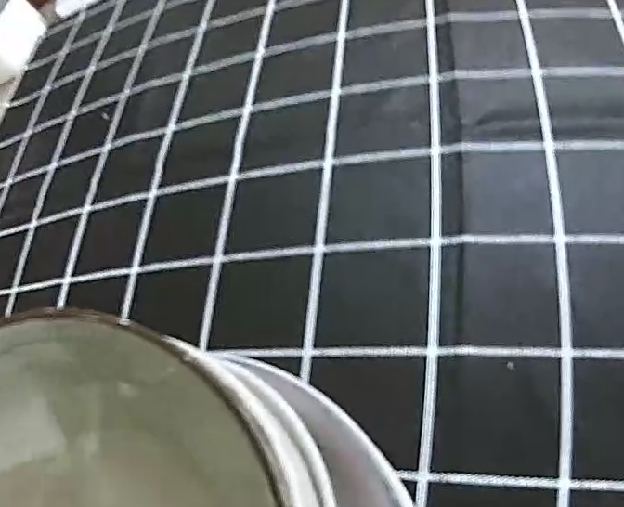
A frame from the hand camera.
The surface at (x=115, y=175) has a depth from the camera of 13 in.
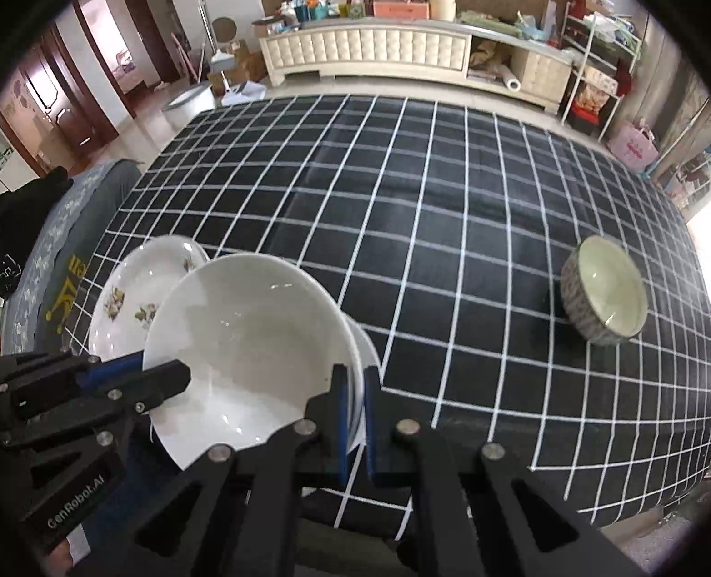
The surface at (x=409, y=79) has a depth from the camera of 49 in.
